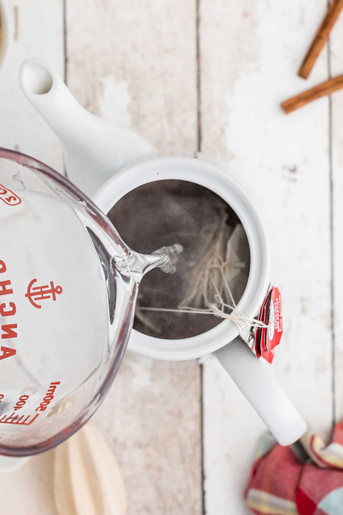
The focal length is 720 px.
<question>How long is the red tea bag tag @ [272, 324] please? [mm] Number only.</question>
<answer>39</answer>
<question>Work out how long the white teapot @ [137, 167] is. [mm] Number only.</question>
<answer>236</answer>
